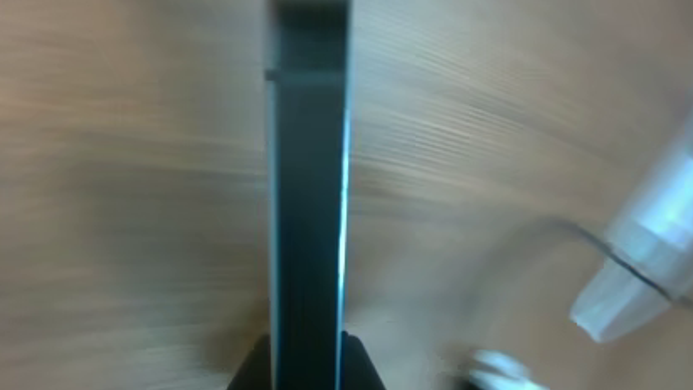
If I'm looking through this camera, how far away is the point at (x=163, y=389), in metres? 0.260
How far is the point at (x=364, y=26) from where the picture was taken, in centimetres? 20.9
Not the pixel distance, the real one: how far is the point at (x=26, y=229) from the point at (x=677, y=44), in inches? 16.0
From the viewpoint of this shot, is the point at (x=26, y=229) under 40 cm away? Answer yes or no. yes
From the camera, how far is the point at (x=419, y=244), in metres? 0.325
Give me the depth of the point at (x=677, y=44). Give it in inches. 15.0
